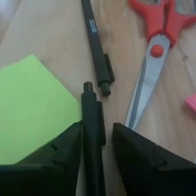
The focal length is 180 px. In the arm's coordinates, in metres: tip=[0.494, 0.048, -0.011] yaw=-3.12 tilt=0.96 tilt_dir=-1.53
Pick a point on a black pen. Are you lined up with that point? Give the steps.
Black pen: pixel (92, 125)
Where the gripper would land if lowered straight down: (98, 129)
Gap right in the picture ≈ -0.004 m
Gap up in the picture ≈ 0.001 m
Picture right, in the arm's axes = (cos(yaw), sin(yaw)) = (cos(-3.12), sin(-3.12)) = (-1.000, -0.022)
Picture up, in the arm's axes = (-sin(yaw), cos(yaw)) = (0.022, -1.000)
Move = gap right × picture right + gap up × picture up = -0.004 × (-1.000, -0.022) + 0.001 × (0.022, -1.000) = (0.004, -0.001) m
Goal = tip + move = (0.494, 0.048) + (0.004, -0.001) = (0.498, 0.047) m
Distance to move = √(0.004² + (-0.001)²) = 0.004 m
Lined up (within 0.02 m)? 0.004 < 0.02, so yes
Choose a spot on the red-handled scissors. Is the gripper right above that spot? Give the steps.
Red-handled scissors: pixel (162, 44)
Where the gripper would land if lowered straight down: (98, 129)
Gap right in the picture ≈ 0.058 m
Gap up in the picture ≈ 0.076 m
Picture right, in the arm's axes = (cos(yaw), sin(yaw)) = (cos(-3.12), sin(-3.12)) = (-1.000, -0.022)
Picture up, in the arm's axes = (-sin(yaw), cos(yaw)) = (0.022, -1.000)
Move = gap right × picture right + gap up × picture up = 0.058 × (-1.000, -0.022) + 0.076 × (0.022, -1.000) = (-0.056, -0.077) m
Goal = tip + move = (0.494, 0.048) + (-0.056, -0.077) = (0.438, -0.029) m
Distance to move = √((-0.056)² + (-0.077)²) = 0.095 m
Lined up (within 0.02 m)? 0.095 ≥ 0.02, so no
